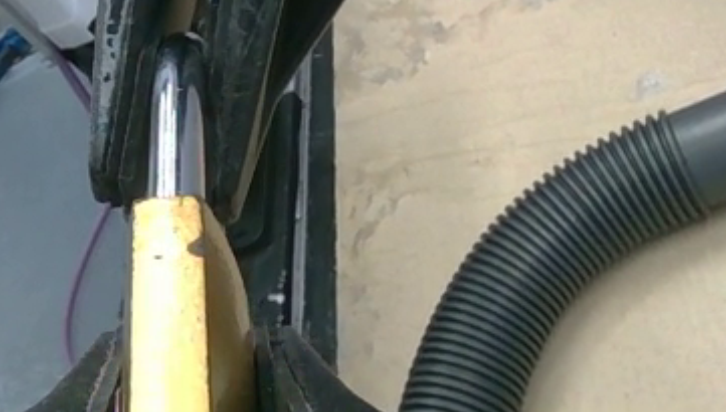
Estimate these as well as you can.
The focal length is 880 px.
(1) For this image, determine the depth of the point at column 165, row 306.
Solution: Roughly 10.2 cm.
(2) The point at column 688, row 264 vs the point at column 375, row 149: is the first one farther from the camera?
Solution: no
(3) Is the camera more than 100 cm away from the point at column 363, row 224?
Solution: no
(4) What's the depth of the point at column 489, row 246 in this frame?
Solution: Estimated at 39.3 cm.
(5) Compare the depth of the point at column 383, row 208 and the point at column 264, row 33. Which is farther?
Solution: Probably the point at column 383, row 208.
